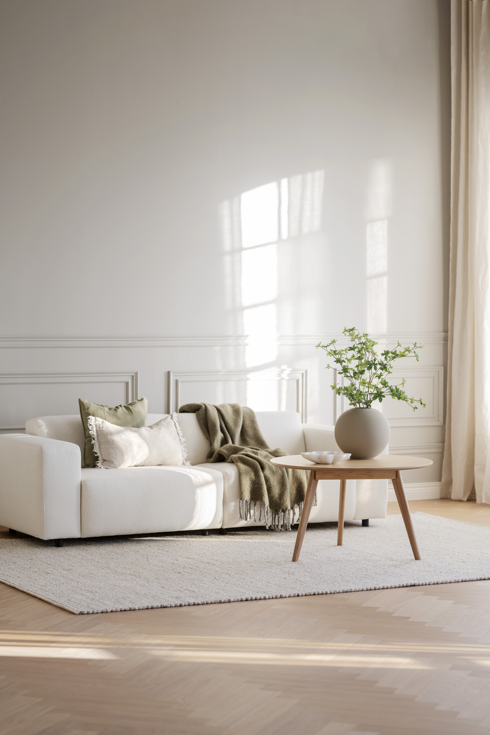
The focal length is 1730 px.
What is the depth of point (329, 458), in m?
9.30
